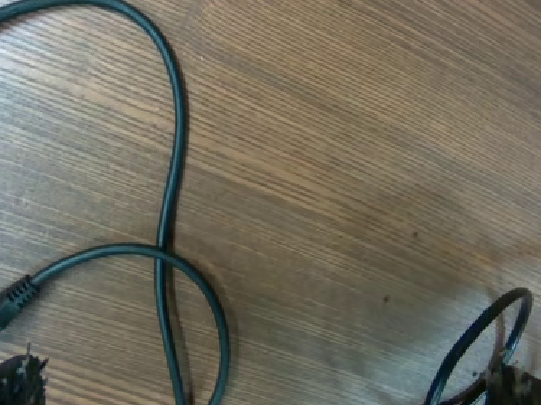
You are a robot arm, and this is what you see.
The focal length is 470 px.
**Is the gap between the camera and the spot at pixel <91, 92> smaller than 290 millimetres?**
Yep.

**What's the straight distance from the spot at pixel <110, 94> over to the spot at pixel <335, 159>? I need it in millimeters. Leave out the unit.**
119

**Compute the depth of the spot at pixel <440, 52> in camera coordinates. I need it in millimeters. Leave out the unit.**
258

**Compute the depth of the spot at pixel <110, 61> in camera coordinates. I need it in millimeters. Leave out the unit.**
226

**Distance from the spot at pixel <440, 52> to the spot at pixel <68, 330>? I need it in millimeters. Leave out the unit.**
248

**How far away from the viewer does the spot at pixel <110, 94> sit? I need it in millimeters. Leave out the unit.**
228

